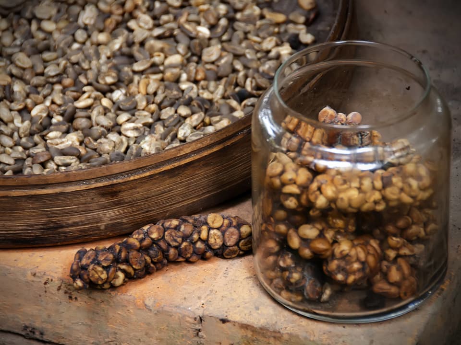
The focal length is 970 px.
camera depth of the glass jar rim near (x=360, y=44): 54.8 centimeters
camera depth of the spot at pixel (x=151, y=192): 57.8 centimeters
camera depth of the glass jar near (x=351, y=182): 48.8 centimeters
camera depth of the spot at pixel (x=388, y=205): 49.3 centimeters
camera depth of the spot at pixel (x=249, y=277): 57.1 centimeters
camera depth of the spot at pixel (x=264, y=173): 52.2 centimeters
